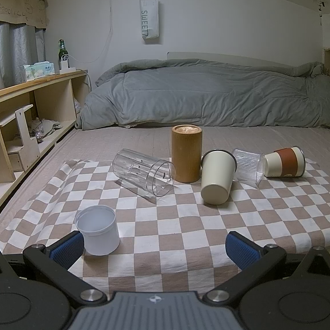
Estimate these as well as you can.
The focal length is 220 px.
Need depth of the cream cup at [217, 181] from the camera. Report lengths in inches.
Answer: I'd say 15.4 inches.
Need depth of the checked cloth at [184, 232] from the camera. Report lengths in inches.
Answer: I'd say 14.0 inches.
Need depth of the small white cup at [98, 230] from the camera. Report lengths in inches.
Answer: I'd say 11.5 inches.
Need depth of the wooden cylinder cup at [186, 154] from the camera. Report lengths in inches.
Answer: I'd say 18.0 inches.
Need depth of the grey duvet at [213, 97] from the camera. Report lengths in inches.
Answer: I'd say 42.5 inches.
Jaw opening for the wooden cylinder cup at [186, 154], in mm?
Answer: 68 millimeters or so.
